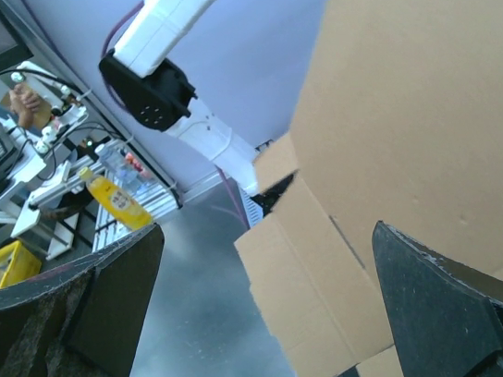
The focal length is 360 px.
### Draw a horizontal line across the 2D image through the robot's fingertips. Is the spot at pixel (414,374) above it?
Nope.

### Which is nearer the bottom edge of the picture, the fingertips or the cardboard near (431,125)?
The fingertips are closer to the bottom edge than the cardboard near (431,125).

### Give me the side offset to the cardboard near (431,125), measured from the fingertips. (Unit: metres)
It's 0.10 metres to the right.

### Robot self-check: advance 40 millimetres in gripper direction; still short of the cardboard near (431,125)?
Yep

